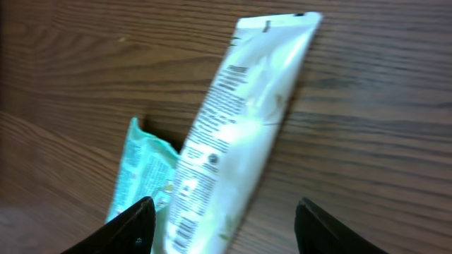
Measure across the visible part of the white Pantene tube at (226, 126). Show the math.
Actual size ≈ 5.6 cm
Opposite edges: (197, 115), (271, 144)
Size in the image = √((271 − 197)² + (144 − 115)²) = 79 px
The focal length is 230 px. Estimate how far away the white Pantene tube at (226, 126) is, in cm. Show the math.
Distance = focal length × actual size ÷ size in the image = 230 × 5.6 ÷ 79 = 16.3 cm
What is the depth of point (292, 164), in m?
0.174
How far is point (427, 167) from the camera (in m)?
0.143
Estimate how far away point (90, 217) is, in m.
0.269
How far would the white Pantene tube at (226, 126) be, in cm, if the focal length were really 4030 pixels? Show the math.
Distance = focal length × actual size ÷ size in the image = 4030 × 5.6 ÷ 79 = 285.7 cm
